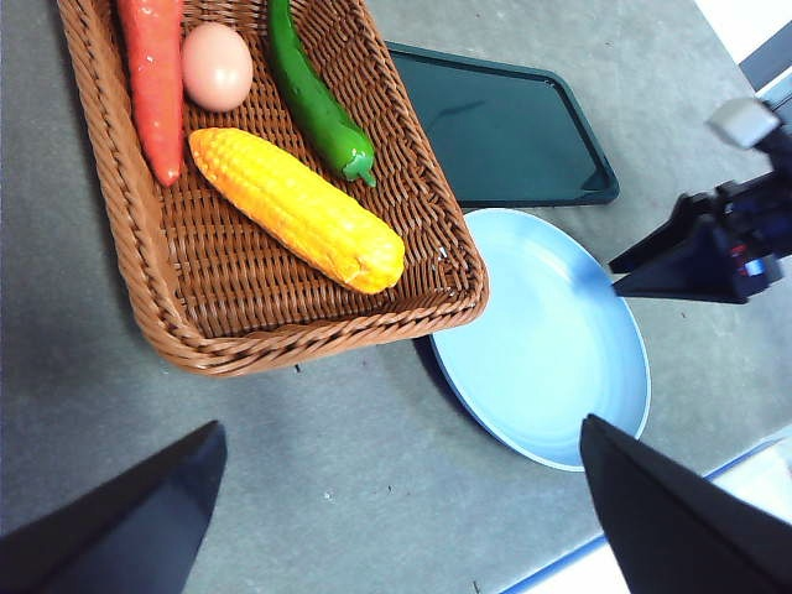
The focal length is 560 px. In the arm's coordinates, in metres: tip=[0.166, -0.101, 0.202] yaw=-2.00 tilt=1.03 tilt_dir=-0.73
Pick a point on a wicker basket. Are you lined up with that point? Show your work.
Wicker basket: pixel (186, 333)
Spot straight below the gripper: (229, 567)
Gap right in the picture ≈ -0.047 m
Gap up in the picture ≈ 0.075 m
Picture right, in the arm's axes = (cos(yaw), sin(yaw)) = (cos(-2.00), sin(-2.00)) = (-0.416, -0.909)
Picture up, in the arm's axes = (-sin(yaw), cos(yaw)) = (0.909, -0.416)
Move = gap right · picture right + gap up · picture up = -0.047 · (-0.416, -0.909) + 0.075 · (0.909, -0.416) = (0.088, 0.012) m
New position = tip + move = (0.166, -0.101) + (0.088, 0.012) = (0.254, -0.089) m
Distance to move = √(0.088² + 0.012²) = 0.089 m
Lined up (within 0.02 m)? 0.089 ≥ 0.02, so no
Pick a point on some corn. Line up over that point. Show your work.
Corn: pixel (298, 209)
Spot straight below the gripper: (229, 567)
Gap right in the picture ≈ -0.006 m, ignoring height (the point only appears right of the landing spot because of the viewpoint)
Gap up in the picture ≈ 0.168 m
Picture right, in the arm's axes = (cos(yaw), sin(yaw)) = (cos(-2.00), sin(-2.00)) = (-0.416, -0.909)
Picture up, in the arm's axes = (-sin(yaw), cos(yaw)) = (0.909, -0.416)
Move = gap right · picture right + gap up · picture up = -0.006 · (-0.416, -0.909) + 0.168 · (0.909, -0.416) = (0.155, -0.064) m
New position = tip + move = (0.166, -0.101) + (0.155, -0.064) = (0.321, -0.165) m
Distance to move = √(0.155² + (-0.064)²) = 0.168 m
Lined up before moving (within 0.02 m)? 0.168 ≥ 0.02, so no
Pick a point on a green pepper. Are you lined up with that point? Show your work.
Green pepper: pixel (316, 105)
Spot straight below the gripper: (229, 567)
Gap right in the picture ≈ -0.002 m
Gap up in the picture ≈ 0.272 m
Picture right, in the arm's axes = (cos(yaw), sin(yaw)) = (cos(-2.00), sin(-2.00)) = (-0.416, -0.909)
Picture up, in the arm's axes = (-sin(yaw), cos(yaw)) = (0.909, -0.416)
Move = gap right · picture right + gap up · picture up = -0.002 · (-0.416, -0.909) + 0.272 · (0.909, -0.416) = (0.248, -0.111) m
New position = tip + move = (0.166, -0.101) + (0.248, -0.111) = (0.414, -0.212) m
Distance to move = √(0.248² + (-0.111)²) = 0.272 m
Lined up (within 0.02 m)? 0.272 ≥ 0.02, so no
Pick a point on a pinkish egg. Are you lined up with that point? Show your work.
Pinkish egg: pixel (217, 67)
Spot straight below the gripper: (229, 567)
Gap right in the picture ≈ -0.065 m
Gap up in the picture ≈ 0.256 m
Picture right, in the arm's axes = (cos(yaw), sin(yaw)) = (cos(-2.00), sin(-2.00)) = (-0.416, -0.909)
Picture up, in the arm's axes = (-sin(yaw), cos(yaw)) = (0.909, -0.416)
Move = gap right · picture right + gap up · picture up = -0.065 · (-0.416, -0.909) + 0.256 · (0.909, -0.416) = (0.260, -0.047) m
New position = tip + move = (0.166, -0.101) + (0.260, -0.047) = (0.426, -0.148) m
Distance to move = √(0.260² + (-0.047)²) = 0.264 m
Lined up (within 0.02 m)? 0.264 ≥ 0.02, so no
